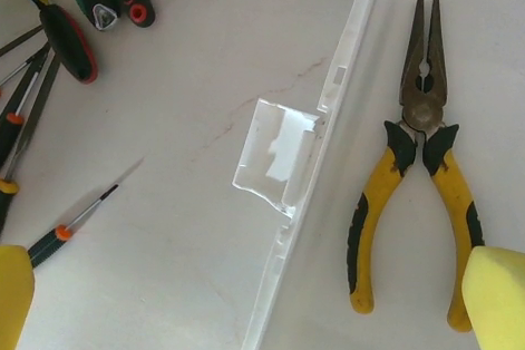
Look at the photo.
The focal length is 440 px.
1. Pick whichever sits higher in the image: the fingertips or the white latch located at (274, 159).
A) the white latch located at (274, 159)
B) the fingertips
A
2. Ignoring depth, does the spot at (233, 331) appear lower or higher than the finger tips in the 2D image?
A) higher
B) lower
B
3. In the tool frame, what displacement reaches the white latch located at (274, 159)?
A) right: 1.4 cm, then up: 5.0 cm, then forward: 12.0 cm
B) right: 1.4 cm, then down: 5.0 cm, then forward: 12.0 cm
B
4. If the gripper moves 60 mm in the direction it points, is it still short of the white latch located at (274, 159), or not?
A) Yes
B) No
A
